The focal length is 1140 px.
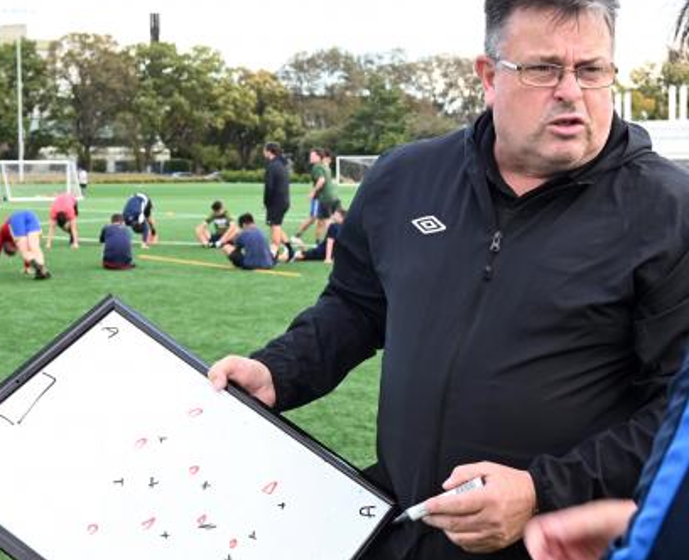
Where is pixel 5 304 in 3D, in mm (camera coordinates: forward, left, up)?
(13034, 3826, -279)

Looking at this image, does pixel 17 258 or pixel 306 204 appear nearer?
pixel 17 258

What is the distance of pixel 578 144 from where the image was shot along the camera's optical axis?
239 centimetres

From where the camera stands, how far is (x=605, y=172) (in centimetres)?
236

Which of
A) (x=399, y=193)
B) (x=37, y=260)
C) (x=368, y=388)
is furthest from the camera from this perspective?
(x=37, y=260)

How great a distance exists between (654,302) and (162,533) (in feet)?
3.44

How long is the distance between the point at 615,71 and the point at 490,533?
1.08 meters

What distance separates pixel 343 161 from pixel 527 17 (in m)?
54.7

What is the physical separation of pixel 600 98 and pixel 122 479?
49.6 inches

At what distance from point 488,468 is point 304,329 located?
31.6 inches

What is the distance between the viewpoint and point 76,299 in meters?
13.6

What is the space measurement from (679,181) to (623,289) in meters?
0.28

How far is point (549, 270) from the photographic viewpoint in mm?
2260

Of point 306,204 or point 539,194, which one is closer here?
point 539,194

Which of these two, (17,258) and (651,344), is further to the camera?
(17,258)

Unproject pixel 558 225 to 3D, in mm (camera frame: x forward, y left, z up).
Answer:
(2304, -434, 111)

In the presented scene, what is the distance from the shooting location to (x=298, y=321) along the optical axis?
9.12 ft

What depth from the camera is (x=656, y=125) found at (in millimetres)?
38879

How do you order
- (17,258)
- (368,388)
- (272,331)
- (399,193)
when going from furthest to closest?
(17,258), (272,331), (368,388), (399,193)

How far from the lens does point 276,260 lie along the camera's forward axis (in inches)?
683

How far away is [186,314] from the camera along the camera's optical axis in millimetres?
12098

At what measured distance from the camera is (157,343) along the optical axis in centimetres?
224

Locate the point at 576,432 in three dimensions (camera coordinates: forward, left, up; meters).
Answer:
(2.28, -0.47, -0.31)
